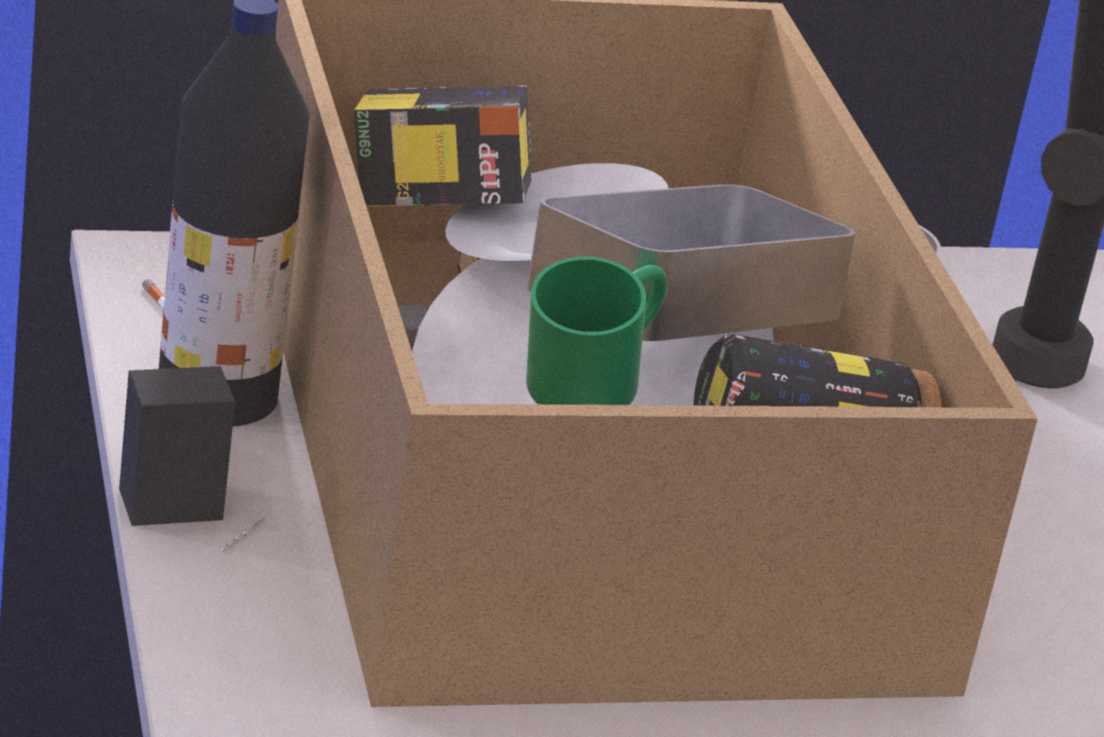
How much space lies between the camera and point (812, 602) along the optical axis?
1.926 metres

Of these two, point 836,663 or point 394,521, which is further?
point 836,663

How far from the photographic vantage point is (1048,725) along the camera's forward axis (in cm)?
198.2

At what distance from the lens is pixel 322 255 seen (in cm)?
208.7

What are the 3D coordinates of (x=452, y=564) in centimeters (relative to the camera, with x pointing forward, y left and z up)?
(185.0, 6.1, -12.1)

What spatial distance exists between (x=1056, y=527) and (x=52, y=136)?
3.192 feet

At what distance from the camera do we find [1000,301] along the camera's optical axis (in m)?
2.471

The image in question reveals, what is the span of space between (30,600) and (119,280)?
0.683m

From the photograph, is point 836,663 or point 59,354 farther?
point 59,354

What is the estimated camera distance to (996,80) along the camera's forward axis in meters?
2.808

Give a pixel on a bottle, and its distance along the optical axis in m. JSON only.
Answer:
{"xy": [236, 214], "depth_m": 2.057}

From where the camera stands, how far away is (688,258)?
78.71 inches

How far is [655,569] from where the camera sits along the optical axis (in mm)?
1885

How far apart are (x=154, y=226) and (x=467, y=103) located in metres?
0.554

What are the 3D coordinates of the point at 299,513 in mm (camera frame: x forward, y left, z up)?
(2069, 174, -99)

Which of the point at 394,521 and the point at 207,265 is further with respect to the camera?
the point at 207,265

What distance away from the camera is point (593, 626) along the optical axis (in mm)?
1899

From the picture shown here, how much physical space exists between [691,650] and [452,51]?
1.989 feet
